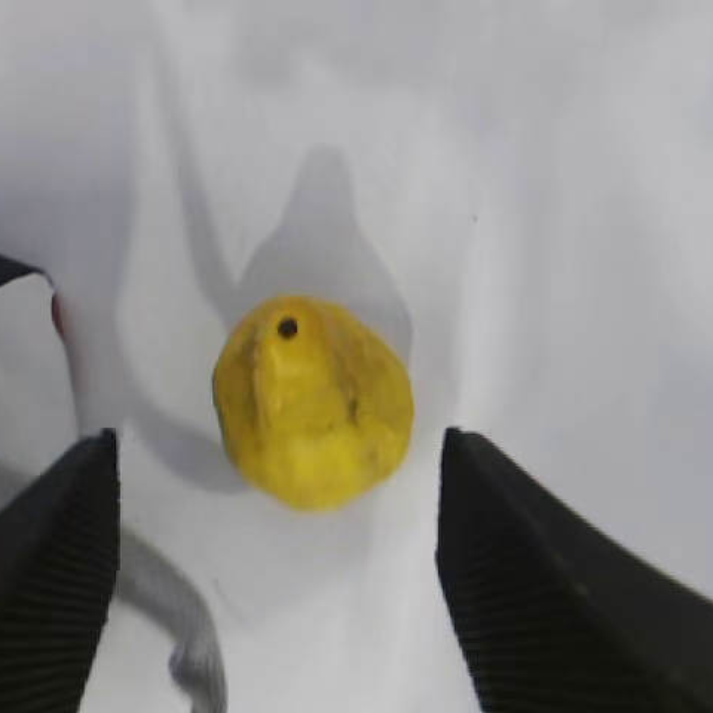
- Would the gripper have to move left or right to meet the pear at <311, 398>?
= right
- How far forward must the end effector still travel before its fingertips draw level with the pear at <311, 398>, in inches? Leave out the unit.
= 3.4
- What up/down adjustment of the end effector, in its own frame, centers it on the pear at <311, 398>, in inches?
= down 1.3
